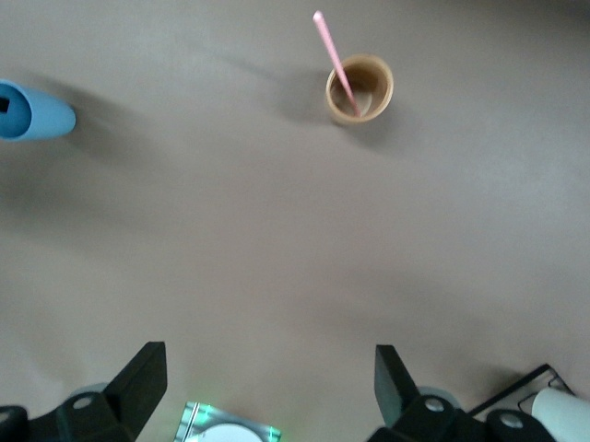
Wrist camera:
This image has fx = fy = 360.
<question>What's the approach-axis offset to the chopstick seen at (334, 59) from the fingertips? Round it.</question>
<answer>Looks like 0.27 metres.</answer>
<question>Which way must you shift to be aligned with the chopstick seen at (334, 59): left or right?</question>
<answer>Right for the chopstick seen at (334, 59).</answer>
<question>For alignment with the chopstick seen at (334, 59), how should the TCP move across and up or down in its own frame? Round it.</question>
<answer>You'd move 0.06 metres to the right and 0.22 metres up.</answer>
